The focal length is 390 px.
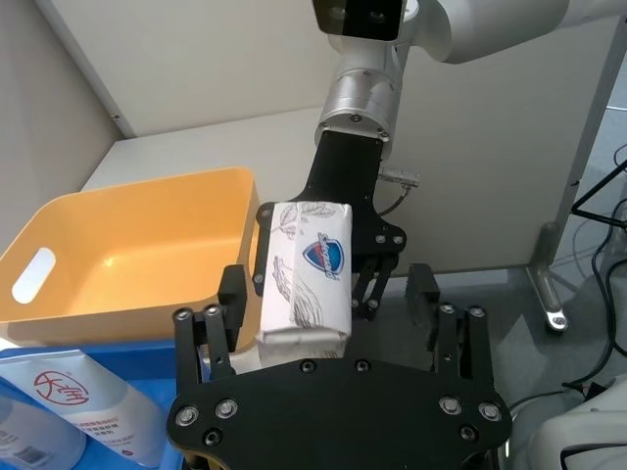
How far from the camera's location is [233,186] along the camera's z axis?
0.51 meters

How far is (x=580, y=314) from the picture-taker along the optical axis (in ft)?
3.70

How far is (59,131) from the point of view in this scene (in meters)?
0.73

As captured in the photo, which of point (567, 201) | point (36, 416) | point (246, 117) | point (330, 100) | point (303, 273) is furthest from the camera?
point (567, 201)

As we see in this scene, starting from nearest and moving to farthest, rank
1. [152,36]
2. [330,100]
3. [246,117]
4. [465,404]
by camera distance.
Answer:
[465,404] → [330,100] → [152,36] → [246,117]

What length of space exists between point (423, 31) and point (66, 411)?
0.40 m

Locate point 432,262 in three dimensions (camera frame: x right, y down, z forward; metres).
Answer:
(0.369, 0.084, 1.185)

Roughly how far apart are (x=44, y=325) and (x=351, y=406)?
38.9 centimetres

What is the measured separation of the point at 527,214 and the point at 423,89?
19.42 inches

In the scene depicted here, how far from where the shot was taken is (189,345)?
138 mm

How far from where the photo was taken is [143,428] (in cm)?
32.4

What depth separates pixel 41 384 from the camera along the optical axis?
0.901 feet

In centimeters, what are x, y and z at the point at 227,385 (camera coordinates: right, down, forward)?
(-2.4, 4.3, 11.0)

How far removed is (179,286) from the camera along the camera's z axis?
20.90 inches

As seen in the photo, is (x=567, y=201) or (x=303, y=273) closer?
(x=303, y=273)

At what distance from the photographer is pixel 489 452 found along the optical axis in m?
0.10

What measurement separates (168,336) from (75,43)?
68.2 centimetres

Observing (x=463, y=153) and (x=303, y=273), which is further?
(x=463, y=153)

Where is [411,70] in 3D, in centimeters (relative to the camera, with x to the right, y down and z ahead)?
(19.6, -32.5, 75.6)

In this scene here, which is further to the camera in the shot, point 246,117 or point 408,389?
point 246,117

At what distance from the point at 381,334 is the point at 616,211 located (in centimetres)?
93.5

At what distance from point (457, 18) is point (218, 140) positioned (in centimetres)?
64.4

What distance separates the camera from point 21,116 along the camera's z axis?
0.64 metres
